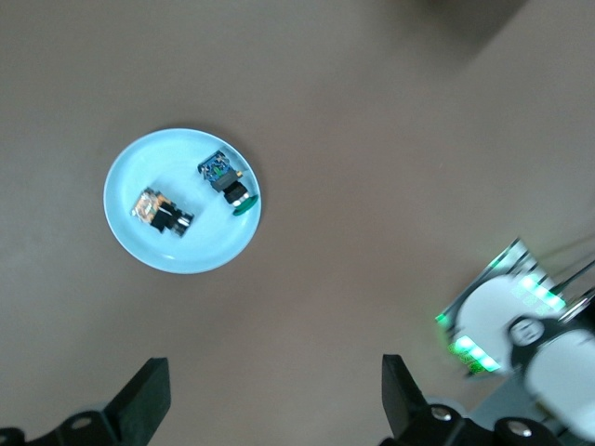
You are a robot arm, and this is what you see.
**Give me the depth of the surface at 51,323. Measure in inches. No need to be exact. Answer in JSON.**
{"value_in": 18}

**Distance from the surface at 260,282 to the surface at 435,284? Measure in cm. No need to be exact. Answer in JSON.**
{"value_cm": 29}

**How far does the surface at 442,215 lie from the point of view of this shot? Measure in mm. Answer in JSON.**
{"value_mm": 556}

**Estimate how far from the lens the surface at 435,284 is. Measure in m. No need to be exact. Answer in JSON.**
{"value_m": 0.60}

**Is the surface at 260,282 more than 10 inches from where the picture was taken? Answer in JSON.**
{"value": true}

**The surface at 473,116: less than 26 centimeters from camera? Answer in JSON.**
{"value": false}

